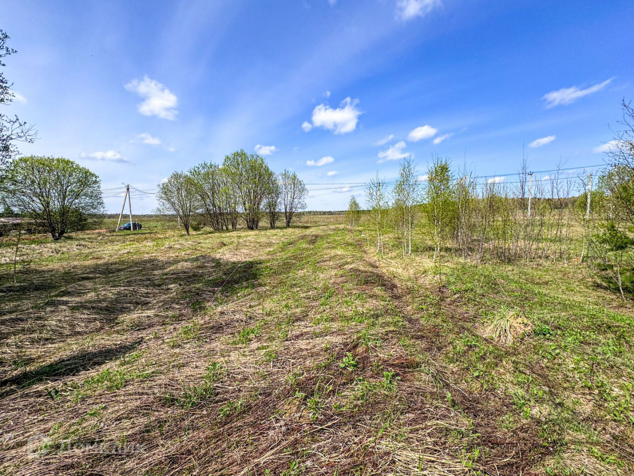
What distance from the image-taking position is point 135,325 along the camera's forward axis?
17.3 ft

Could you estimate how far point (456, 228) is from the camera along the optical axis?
12.8 m

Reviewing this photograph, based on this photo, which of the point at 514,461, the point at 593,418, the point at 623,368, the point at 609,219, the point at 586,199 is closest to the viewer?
the point at 514,461

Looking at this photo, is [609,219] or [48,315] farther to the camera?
[609,219]

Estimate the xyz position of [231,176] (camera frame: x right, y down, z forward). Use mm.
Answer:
(-11069, -8037, 31281)

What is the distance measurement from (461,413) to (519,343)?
2.51m

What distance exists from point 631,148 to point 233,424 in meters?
9.56

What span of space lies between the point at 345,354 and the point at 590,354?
400 centimetres

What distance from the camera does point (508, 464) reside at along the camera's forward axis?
2209mm

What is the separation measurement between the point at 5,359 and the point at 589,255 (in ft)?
63.8

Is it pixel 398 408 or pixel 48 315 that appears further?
pixel 48 315

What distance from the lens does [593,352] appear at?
398cm

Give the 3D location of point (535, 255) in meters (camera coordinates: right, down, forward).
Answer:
(11.07, 0.88, 12.22)

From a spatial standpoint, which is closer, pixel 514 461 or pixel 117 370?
pixel 514 461

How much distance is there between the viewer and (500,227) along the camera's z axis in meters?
12.1

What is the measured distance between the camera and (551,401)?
301 cm

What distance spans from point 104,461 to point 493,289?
8.68 metres

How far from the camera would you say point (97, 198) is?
2338 centimetres

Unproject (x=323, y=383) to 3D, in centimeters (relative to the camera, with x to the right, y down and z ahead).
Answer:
(9, 199, 330)

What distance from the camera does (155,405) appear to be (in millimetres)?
2939

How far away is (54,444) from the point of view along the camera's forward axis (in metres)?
2.39

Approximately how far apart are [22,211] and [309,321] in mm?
27032

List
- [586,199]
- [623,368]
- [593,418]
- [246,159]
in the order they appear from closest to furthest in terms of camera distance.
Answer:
[593,418] → [623,368] → [586,199] → [246,159]
